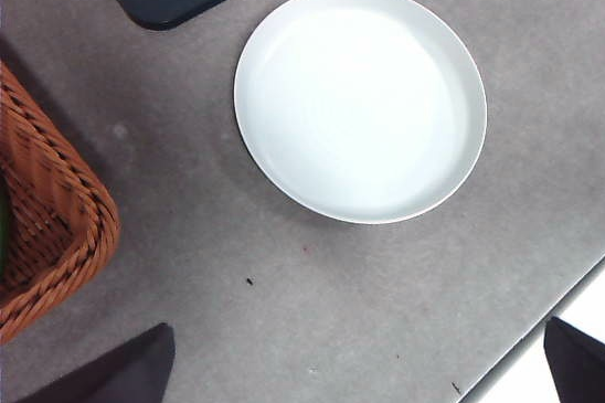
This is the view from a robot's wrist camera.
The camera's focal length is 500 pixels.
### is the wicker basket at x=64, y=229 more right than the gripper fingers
no

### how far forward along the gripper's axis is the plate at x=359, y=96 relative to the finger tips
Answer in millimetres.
285 mm

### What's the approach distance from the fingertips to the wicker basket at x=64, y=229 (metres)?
0.188 m

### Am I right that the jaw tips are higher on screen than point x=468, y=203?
no

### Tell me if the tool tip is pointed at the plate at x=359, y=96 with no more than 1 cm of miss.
no

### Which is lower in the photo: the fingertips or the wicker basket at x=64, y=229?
the fingertips

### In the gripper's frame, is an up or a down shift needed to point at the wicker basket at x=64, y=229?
down

